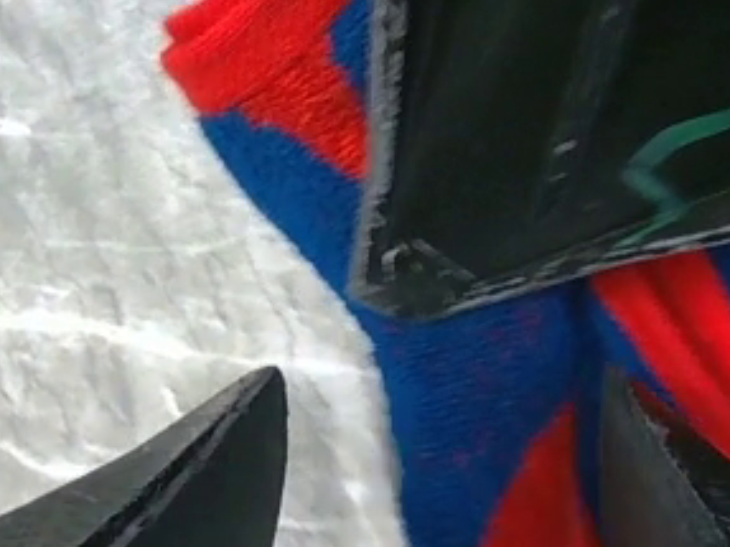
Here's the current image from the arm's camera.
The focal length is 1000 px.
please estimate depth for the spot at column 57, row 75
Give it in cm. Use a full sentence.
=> The spot at column 57, row 75 lies at roughly 18.8 centimeters from the camera.
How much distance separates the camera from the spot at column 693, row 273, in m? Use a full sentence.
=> The distance between the lens and the spot at column 693, row 273 is 0.157 meters.
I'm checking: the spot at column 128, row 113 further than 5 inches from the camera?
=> yes
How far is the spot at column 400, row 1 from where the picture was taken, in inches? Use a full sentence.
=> The camera is separated from the spot at column 400, row 1 by 4.2 inches.
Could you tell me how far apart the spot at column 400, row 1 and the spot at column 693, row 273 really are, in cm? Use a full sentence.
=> The Euclidean distance from the spot at column 400, row 1 to the spot at column 693, row 273 measures 7.6 centimeters.
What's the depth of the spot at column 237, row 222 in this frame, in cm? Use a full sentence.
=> The distance between the lens and the spot at column 237, row 222 is 18.3 centimeters.
